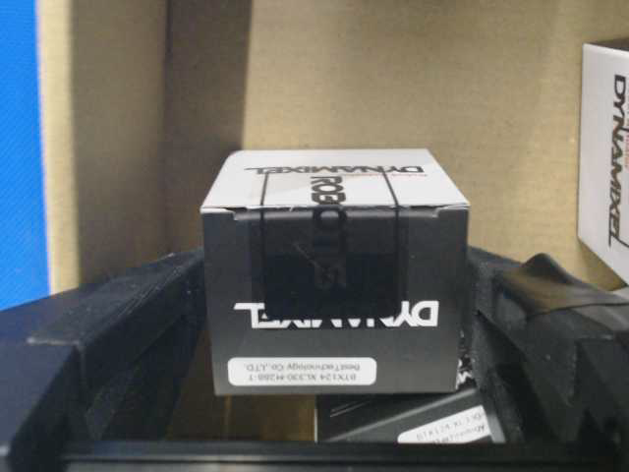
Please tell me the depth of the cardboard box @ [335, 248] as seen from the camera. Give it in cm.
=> 13.9 cm
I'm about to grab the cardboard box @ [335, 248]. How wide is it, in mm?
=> 57 mm
